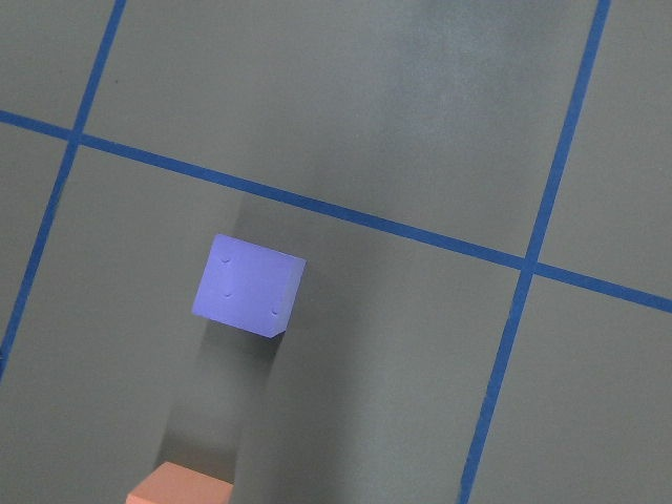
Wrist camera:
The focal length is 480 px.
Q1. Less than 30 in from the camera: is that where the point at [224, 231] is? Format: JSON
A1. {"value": true}

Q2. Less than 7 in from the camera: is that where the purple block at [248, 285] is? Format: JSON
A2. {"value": false}

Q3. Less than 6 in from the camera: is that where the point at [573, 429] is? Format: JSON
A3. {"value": false}

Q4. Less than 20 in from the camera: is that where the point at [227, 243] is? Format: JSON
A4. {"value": true}

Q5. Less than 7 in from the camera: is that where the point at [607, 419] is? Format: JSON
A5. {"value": false}

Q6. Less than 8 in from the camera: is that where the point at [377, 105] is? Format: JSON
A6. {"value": false}

